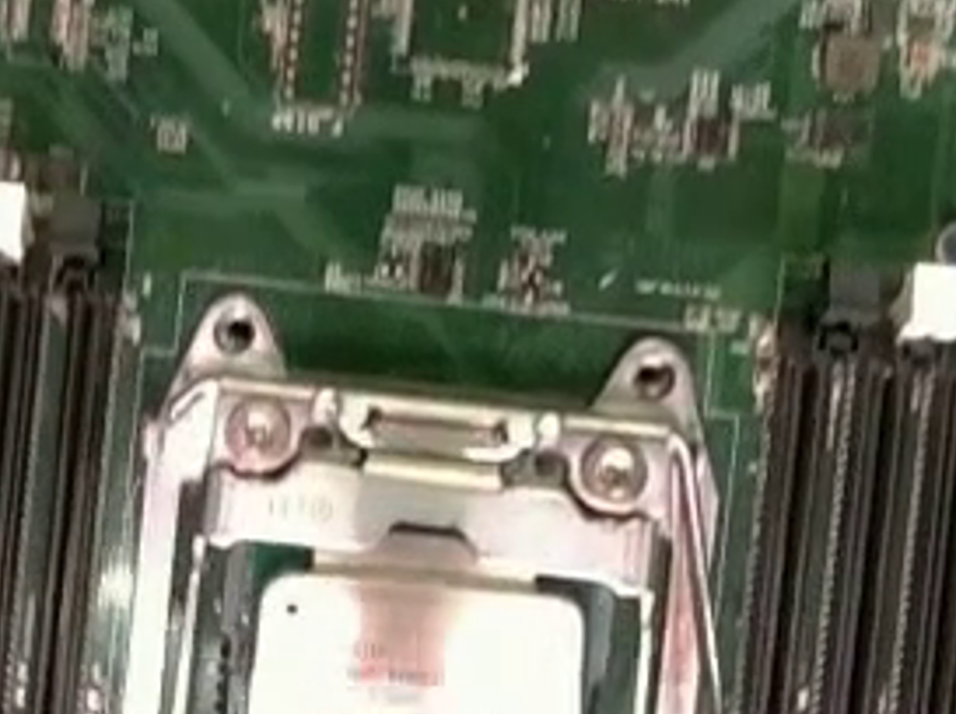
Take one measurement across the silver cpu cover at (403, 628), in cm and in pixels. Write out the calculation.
Real size ≈ 7.5 cm
Endpoints: (133, 605), (698, 655)
Apparent size = √((698 - 133)² + (655 - 605)²) = 567 px
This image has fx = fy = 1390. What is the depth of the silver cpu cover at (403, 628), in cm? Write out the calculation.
Depth = focal length · real size / apparent size = 1390 · 7.5 / 567 = 18.4 cm
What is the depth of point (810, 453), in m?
0.18
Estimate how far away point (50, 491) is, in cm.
18.7
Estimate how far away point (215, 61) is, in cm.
18.8
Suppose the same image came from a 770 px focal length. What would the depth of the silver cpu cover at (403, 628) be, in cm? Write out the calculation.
Depth = focal length · real size / apparent size = 770 · 7.5 / 567 = 10.2 cm
